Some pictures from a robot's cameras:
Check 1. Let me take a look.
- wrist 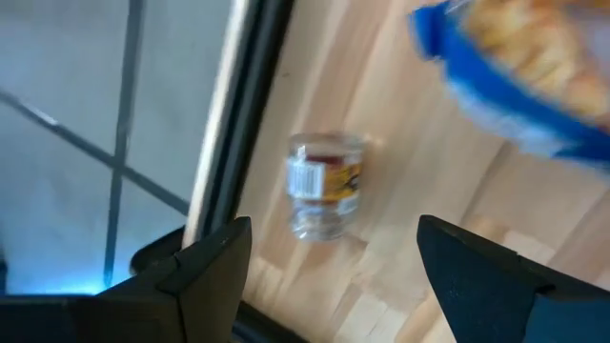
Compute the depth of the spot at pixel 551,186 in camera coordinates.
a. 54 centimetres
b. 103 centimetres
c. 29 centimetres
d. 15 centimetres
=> d
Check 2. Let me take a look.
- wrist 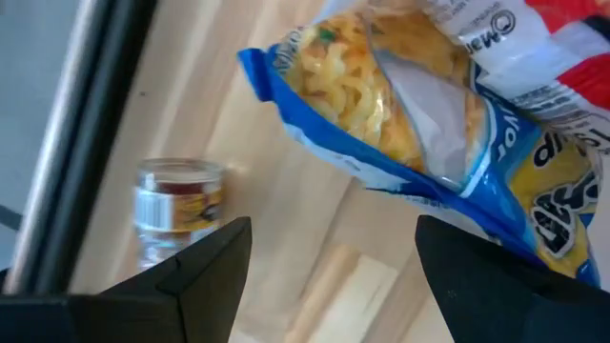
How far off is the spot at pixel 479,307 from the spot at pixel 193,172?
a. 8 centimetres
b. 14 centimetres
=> b
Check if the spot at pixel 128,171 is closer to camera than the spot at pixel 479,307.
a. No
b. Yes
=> a
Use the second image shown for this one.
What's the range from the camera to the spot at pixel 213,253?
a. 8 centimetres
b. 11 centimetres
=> a
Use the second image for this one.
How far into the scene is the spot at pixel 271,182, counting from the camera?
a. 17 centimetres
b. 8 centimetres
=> a
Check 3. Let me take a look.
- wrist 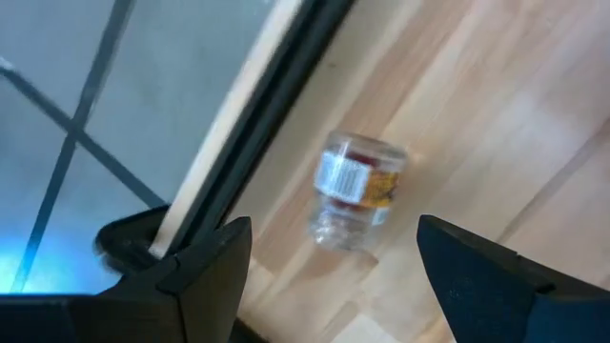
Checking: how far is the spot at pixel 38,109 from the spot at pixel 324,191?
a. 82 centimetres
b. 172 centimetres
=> b
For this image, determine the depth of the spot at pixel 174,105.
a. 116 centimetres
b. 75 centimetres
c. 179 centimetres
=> a
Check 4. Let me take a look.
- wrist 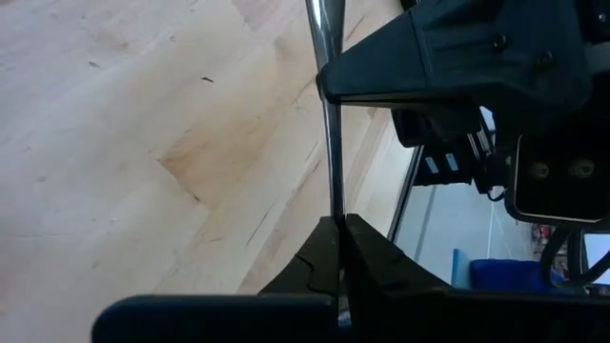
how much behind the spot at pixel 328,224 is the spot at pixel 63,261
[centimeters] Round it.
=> 4 centimetres
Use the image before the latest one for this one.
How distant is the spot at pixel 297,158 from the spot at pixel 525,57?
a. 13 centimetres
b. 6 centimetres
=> a
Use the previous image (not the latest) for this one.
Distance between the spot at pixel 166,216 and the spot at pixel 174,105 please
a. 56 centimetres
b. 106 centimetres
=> b
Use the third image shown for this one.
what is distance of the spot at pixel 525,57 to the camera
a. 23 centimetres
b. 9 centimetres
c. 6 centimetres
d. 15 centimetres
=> d
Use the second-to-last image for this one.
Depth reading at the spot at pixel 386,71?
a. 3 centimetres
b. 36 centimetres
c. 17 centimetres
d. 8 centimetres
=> c
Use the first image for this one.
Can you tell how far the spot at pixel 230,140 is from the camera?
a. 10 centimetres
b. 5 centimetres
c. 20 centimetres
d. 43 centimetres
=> c
